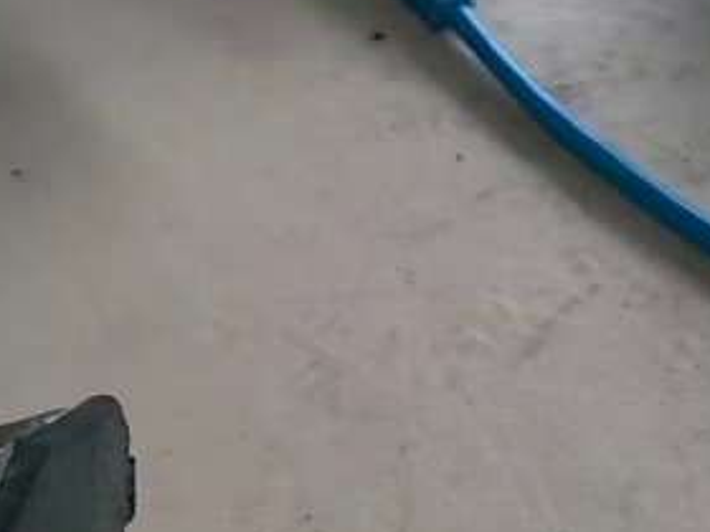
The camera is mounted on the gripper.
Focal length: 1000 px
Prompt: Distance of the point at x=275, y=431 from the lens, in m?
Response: About 0.15 m.

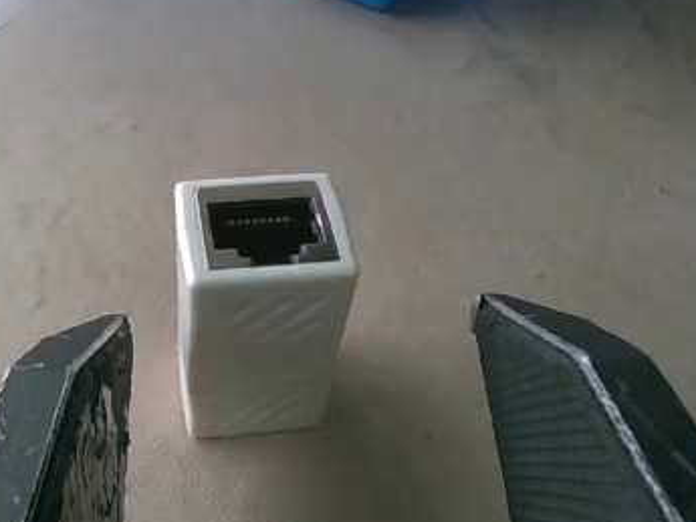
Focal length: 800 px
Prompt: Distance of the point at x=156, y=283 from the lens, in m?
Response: About 0.13 m.

